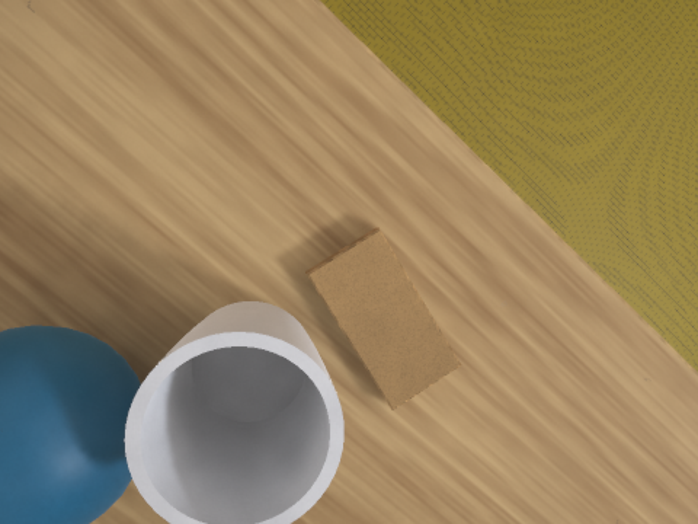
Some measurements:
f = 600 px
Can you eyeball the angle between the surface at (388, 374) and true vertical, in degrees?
90

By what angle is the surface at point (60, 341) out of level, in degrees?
79

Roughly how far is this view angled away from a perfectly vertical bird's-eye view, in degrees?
8

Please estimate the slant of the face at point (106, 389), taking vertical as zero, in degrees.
24

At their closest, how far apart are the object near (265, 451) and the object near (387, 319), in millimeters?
12

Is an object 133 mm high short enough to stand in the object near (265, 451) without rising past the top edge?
nope

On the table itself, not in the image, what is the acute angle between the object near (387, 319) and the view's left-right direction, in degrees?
58

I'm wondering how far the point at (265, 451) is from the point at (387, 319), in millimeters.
65

